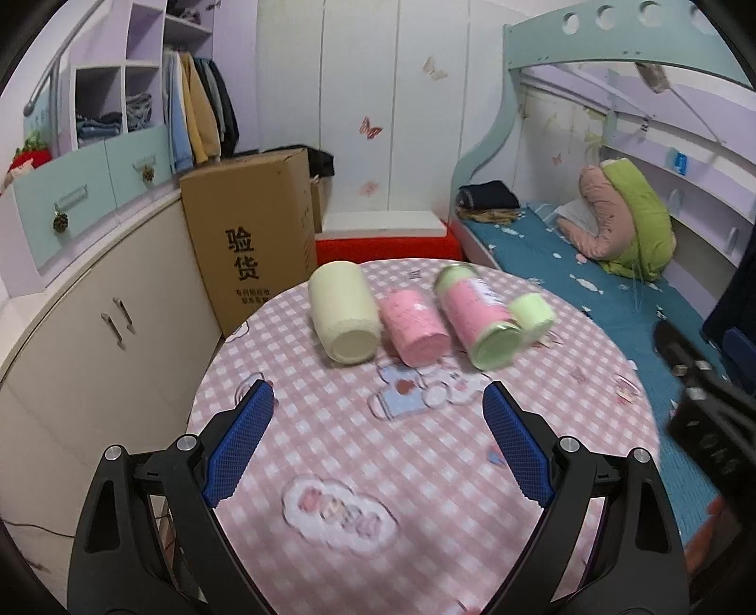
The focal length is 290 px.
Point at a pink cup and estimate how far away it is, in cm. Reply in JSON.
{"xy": [414, 327], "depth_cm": 29.3}
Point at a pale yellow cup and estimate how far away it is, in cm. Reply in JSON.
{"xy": [343, 312], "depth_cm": 29.3}
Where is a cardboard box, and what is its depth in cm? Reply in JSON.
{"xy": [251, 237], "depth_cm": 95.7}
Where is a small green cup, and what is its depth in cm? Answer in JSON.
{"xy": [532, 315], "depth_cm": 31.3}
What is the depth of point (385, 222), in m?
1.504
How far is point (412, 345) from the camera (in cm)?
29.1
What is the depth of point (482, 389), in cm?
29.0
